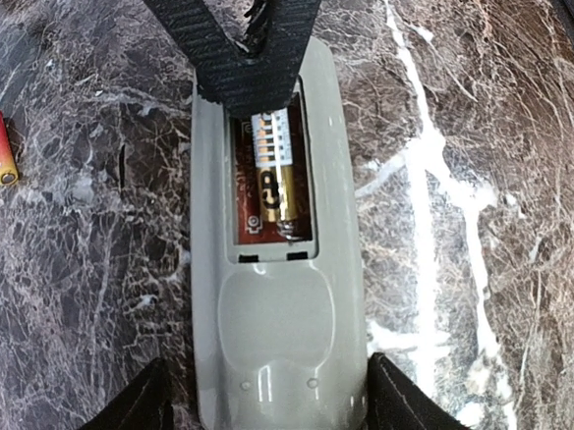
From which side of the photo should a sideways-moving cover start so that the small red cylindrical battery at pixel column 4, row 162 stays visible longer than the gold-ended battery at pixel column 270, row 128, right or left?
Answer: right
If the small red cylindrical battery at pixel column 4, row 162 were in the middle of the frame, which direction, right or left, would the camera turn to put the gold-ended battery at pixel column 270, row 128 there instead?
Answer: right
